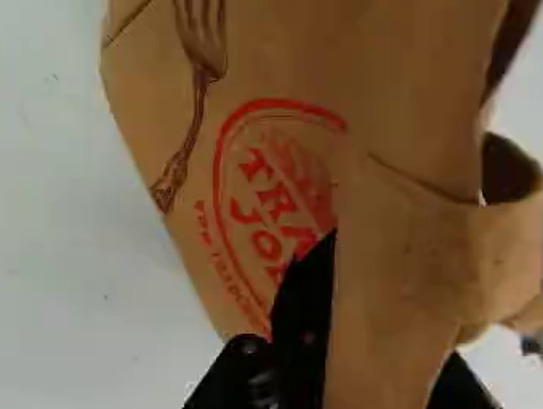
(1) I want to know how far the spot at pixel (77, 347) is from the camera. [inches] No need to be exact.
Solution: 14 in
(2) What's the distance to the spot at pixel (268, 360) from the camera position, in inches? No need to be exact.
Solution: 5 in
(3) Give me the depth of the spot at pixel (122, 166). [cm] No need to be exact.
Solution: 34 cm
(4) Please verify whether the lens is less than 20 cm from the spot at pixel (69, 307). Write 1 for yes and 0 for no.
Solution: 0
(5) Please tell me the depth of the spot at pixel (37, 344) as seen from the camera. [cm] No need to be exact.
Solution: 35 cm
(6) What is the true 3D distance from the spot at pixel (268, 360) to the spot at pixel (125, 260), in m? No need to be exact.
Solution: 0.25 m
